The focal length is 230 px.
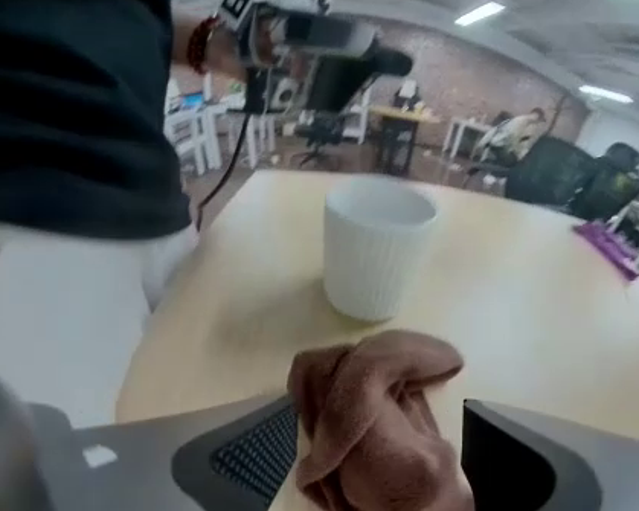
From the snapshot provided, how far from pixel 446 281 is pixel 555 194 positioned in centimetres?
133.9

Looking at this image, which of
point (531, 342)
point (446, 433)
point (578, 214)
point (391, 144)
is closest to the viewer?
point (446, 433)

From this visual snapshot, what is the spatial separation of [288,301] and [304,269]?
5.0 centimetres

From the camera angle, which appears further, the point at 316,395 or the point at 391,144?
the point at 391,144

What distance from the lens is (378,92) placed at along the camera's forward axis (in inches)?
150.46

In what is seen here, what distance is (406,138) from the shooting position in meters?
2.893

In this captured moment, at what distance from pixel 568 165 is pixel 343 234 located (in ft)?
5.059

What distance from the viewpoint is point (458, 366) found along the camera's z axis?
0.152 m

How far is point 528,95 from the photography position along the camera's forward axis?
2.942 metres

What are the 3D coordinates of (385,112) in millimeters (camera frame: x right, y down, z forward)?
(719, -1798, 2574)

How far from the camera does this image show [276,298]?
24.7 centimetres

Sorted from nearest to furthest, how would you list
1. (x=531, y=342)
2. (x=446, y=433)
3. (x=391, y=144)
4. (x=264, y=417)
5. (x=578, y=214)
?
(x=264, y=417), (x=446, y=433), (x=531, y=342), (x=578, y=214), (x=391, y=144)

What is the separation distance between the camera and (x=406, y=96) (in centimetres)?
254.3

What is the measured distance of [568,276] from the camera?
25.0cm

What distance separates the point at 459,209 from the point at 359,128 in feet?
13.604

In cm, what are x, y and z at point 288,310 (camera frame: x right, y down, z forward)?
(-3.2, 5.5, 23.4)

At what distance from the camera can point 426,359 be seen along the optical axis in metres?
0.139

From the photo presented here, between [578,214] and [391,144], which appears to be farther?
[391,144]

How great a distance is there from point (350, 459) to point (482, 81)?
5551 mm

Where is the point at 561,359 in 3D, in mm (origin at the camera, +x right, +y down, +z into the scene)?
(272, 115, 151)

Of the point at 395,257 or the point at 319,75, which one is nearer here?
the point at 395,257

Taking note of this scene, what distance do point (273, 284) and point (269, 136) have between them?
369.9cm

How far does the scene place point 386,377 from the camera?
0.123 meters
